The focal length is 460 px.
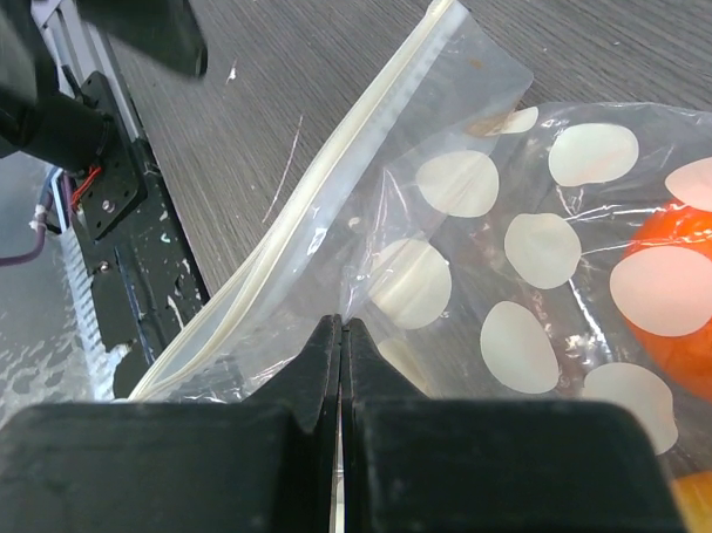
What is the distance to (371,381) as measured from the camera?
9.0 cm

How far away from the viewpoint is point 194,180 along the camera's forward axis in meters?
0.360

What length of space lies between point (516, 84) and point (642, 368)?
0.148 meters

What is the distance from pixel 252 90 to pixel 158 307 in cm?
17.9

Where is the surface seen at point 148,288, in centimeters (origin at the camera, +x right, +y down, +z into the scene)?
(-16.1, 1.7, 35.2)

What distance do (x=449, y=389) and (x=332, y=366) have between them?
0.132 metres

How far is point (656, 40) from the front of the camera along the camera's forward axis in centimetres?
21.4

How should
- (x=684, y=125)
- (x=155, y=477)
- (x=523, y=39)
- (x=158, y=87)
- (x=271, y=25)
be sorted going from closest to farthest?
(x=155, y=477) < (x=684, y=125) < (x=523, y=39) < (x=271, y=25) < (x=158, y=87)

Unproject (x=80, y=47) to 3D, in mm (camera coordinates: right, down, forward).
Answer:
(-323, -257, 531)

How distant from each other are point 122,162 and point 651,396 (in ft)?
1.362

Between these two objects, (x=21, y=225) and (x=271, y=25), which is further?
(x=21, y=225)

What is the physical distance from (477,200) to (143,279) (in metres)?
0.265

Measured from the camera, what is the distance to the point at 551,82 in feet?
0.767

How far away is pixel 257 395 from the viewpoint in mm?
84

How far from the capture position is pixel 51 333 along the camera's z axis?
40.2 centimetres

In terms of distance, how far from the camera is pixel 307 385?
8.8 centimetres

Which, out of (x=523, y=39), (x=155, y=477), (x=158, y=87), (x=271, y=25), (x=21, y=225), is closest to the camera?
(x=155, y=477)

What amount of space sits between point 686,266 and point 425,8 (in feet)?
0.708

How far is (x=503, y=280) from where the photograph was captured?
0.215 meters

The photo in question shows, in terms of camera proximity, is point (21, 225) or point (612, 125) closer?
point (612, 125)

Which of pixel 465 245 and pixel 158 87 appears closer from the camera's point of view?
pixel 465 245

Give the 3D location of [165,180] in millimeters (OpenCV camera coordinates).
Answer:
(-157, -71, 378)

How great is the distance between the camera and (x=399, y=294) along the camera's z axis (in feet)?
0.773
